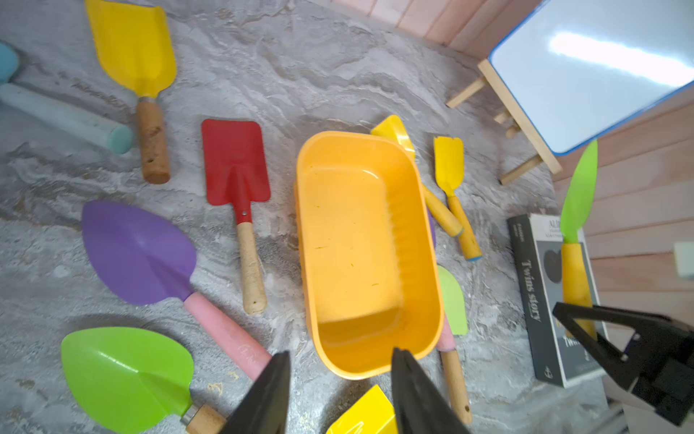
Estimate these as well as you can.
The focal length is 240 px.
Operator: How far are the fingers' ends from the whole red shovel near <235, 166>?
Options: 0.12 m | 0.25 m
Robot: 0.25 m
